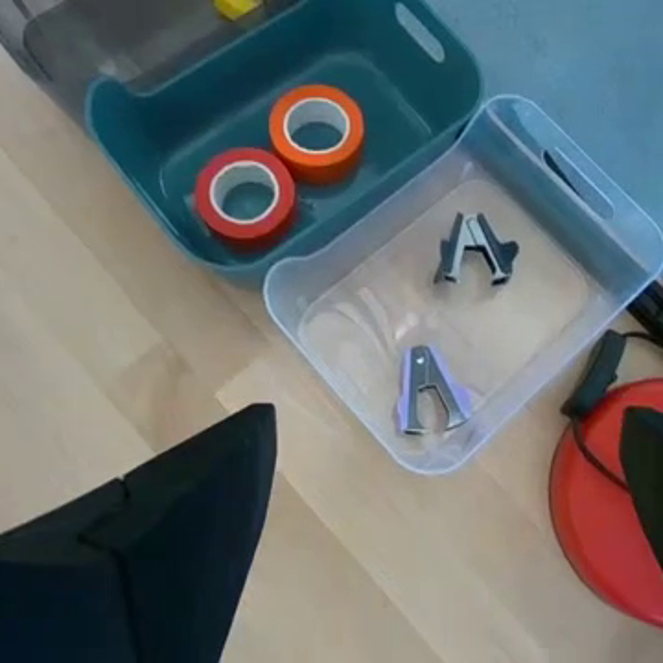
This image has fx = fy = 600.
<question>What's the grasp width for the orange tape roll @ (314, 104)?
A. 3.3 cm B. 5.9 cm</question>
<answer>B.</answer>
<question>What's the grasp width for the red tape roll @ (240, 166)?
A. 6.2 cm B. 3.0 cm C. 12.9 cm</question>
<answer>A.</answer>
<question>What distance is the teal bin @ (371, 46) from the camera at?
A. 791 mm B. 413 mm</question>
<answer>B.</answer>
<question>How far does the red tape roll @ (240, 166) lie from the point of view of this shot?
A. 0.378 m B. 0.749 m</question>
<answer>A.</answer>
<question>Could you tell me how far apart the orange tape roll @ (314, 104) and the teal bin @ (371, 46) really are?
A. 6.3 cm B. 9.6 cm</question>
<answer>A.</answer>
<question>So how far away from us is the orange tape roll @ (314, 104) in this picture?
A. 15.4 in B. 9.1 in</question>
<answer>A.</answer>
